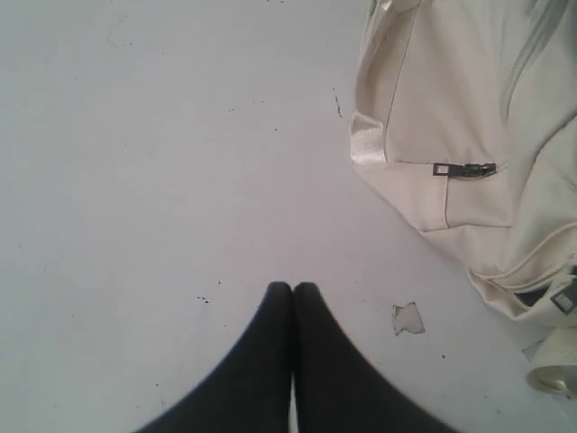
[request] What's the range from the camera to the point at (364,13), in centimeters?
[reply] 42cm
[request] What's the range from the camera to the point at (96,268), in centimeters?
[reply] 27cm
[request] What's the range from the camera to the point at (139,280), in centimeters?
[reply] 27cm
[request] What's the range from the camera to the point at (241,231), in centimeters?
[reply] 29cm
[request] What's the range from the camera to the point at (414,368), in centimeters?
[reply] 24cm
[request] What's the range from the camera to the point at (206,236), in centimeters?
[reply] 28cm
